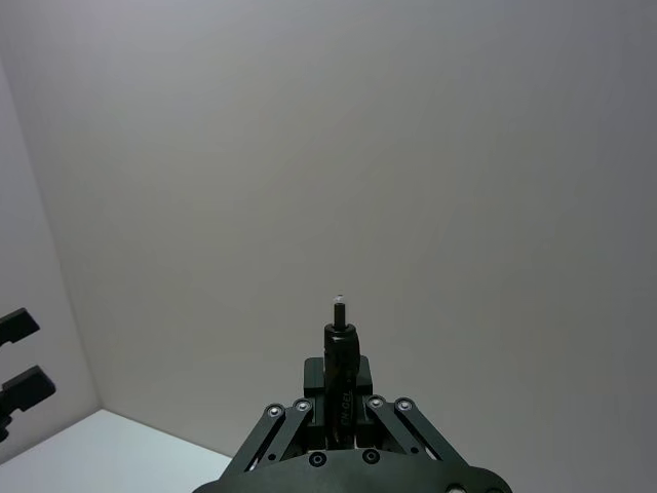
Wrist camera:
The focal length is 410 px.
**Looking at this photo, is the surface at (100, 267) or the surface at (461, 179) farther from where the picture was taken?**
The surface at (100, 267)

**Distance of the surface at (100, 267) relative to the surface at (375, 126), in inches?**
21.4 in

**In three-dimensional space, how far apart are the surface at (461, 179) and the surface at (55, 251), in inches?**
28.9 in

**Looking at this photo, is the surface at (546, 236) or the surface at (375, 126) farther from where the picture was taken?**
The surface at (375, 126)

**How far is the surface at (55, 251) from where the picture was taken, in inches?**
29.1 in

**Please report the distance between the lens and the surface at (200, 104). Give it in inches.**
18.1 in

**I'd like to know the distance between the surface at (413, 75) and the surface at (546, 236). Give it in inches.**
6.6 in

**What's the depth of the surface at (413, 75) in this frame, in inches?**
13.2 in

